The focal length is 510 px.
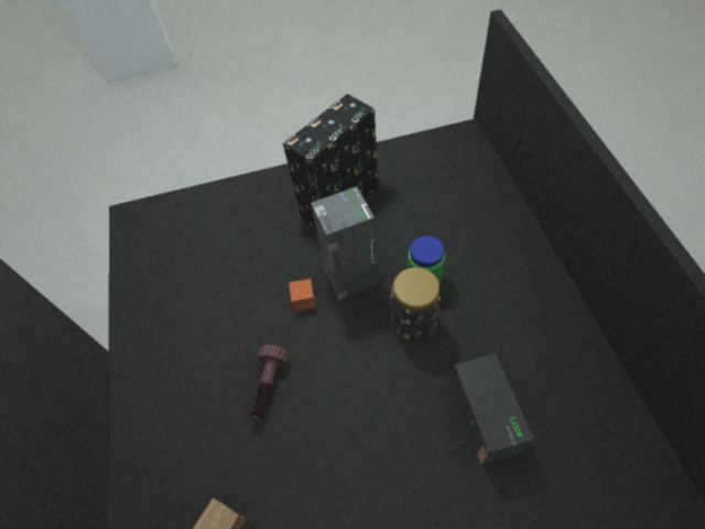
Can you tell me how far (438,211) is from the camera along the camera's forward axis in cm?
100.4

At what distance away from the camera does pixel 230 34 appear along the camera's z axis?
2.645 meters

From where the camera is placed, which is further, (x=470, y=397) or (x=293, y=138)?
(x=293, y=138)

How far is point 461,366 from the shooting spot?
752 millimetres

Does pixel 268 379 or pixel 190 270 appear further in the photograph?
pixel 190 270

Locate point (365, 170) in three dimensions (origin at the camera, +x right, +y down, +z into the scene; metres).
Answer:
(0.024, -0.178, 0.968)

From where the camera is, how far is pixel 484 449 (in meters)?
0.705

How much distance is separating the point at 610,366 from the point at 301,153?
60.0cm

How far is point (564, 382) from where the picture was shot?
80.2 cm

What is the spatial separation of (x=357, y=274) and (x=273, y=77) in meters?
1.843

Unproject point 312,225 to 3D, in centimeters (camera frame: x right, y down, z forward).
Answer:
(-7.8, -7.6, 99.7)

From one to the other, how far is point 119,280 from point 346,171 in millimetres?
475

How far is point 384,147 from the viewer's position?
3.638 ft

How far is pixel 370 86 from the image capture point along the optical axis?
2.344 meters

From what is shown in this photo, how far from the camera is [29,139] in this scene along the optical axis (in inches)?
90.93

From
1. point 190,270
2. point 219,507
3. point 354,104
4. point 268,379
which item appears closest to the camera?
point 219,507

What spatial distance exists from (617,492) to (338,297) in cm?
50.8

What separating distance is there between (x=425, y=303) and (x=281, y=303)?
0.935 ft

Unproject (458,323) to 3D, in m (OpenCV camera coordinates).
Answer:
(0.181, 0.100, 0.870)

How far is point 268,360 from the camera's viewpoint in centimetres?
82.1

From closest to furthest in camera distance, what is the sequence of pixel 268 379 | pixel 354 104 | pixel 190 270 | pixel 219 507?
pixel 219 507 → pixel 268 379 → pixel 354 104 → pixel 190 270

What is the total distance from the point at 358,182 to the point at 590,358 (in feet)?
1.660

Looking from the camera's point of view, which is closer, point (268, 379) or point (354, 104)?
point (268, 379)
